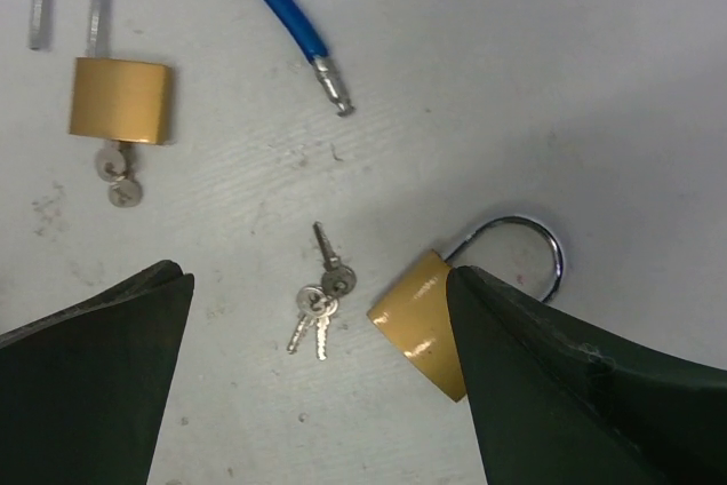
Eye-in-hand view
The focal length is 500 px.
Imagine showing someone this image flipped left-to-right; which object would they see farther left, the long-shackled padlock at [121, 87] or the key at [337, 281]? the key
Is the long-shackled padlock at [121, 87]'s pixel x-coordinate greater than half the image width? no
